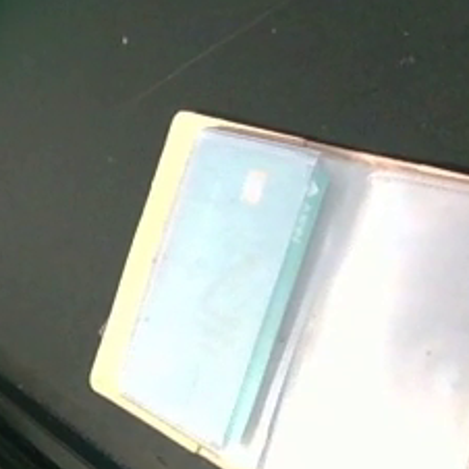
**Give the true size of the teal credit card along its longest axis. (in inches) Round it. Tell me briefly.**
4 inches or so.

